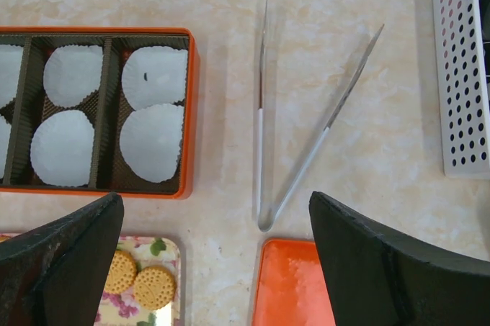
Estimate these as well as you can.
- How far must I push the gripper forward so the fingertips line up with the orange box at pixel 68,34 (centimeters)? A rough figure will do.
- 28 centimeters
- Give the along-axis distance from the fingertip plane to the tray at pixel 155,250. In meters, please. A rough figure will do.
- 0.08 meters
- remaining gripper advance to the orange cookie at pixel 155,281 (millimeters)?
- 41 millimeters
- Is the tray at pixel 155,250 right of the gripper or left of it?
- left
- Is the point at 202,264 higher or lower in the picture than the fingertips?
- lower
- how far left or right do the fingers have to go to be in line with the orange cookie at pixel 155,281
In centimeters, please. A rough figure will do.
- left by 8 centimeters
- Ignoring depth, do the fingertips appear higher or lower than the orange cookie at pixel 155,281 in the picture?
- higher
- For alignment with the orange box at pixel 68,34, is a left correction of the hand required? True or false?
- true
